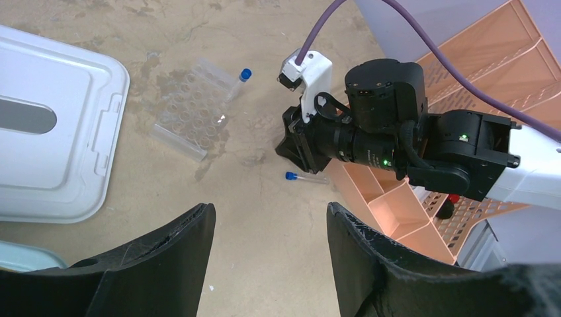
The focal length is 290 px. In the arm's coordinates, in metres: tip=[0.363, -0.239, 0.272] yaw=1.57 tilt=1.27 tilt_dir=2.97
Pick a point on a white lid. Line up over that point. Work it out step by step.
White lid: at (61, 79)
Going straight down, the gripper lands at: (180, 248)
Gap right in the image ≈ -0.164 m
Gap up in the image ≈ 0.181 m
Image right, in the arm's axes = (cos(yaw), sin(yaw)) = (cos(1.57), sin(1.57)) = (0.001, 1.000)
Image up, in the arm's axes = (-sin(yaw), cos(yaw)) = (-1.000, 0.001)
Move = gap right × image right + gap up × image up = -0.164 × (0.001, 1.000) + 0.181 × (-1.000, 0.001) = (-0.181, -0.164) m
New position = tip + move = (0.363, -0.239) + (-0.181, -0.164) = (0.182, -0.403) m
Distance to move = √((-0.181)² + (-0.164)²) = 0.244 m
Lined up already (within 0.02 m)? 0.244 ≥ 0.02, so no
